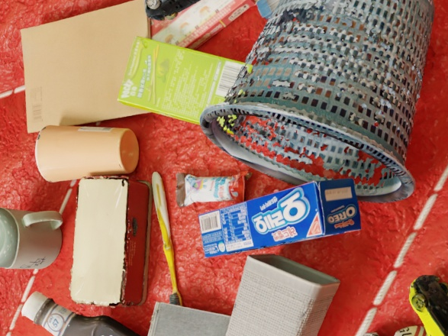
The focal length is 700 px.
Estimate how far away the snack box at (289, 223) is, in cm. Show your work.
Edge pixels: (200, 231), (357, 201)
Real span across the line of sight ≈ 17.4 cm
Span in pixels = √((357 − 200)² + (231 − 201)²) = 160 px
Distance from the camera = focal length × real span / span in pixels = 700 × 17.4 / 160 = 76.1 cm
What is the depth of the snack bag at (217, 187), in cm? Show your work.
Edge pixels: (176, 189), (245, 189)
Real span across the line of sight ≈ 8.5 cm
Span in pixels = 245 − 176 = 69 px
Distance from the camera = focal length × real span / span in pixels = 700 × 8.5 / 69 = 86.2 cm
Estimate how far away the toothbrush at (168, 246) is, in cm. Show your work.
Edge pixels: (155, 171), (176, 305)
Real span across the line of sight ≈ 17.4 cm
Span in pixels = √((176 − 155)² + (305 − 171)²) = 136 px
Distance from the camera = focal length × real span / span in pixels = 700 × 17.4 / 136 = 89.6 cm
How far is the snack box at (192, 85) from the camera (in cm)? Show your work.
Edge pixels: (134, 41), (251, 71)
Real span across the line of sight ≈ 15.1 cm
Span in pixels = √((251 − 134)² + (71 − 41)²) = 121 px
Distance from the camera = focal length × real span / span in pixels = 700 × 15.1 / 121 = 87.4 cm
